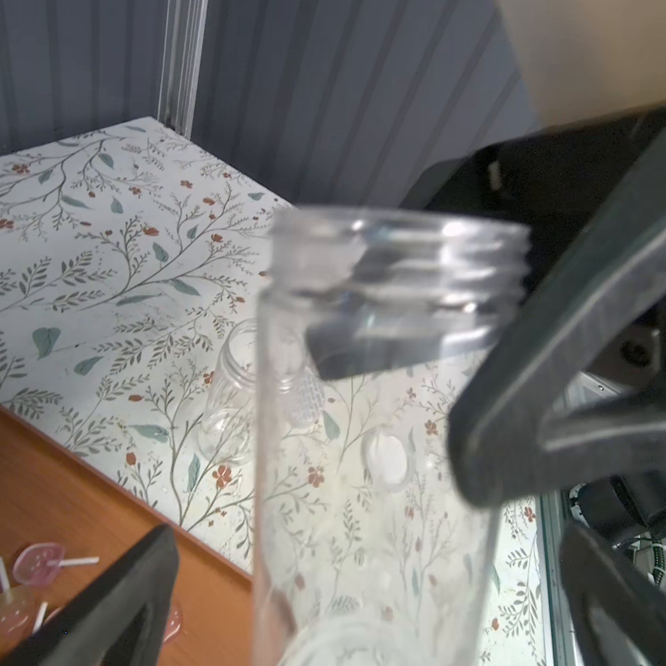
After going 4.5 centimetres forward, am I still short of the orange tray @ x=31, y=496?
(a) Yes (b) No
(a)
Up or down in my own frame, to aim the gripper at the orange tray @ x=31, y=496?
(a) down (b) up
(a)
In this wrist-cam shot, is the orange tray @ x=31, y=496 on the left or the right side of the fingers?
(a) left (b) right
(a)
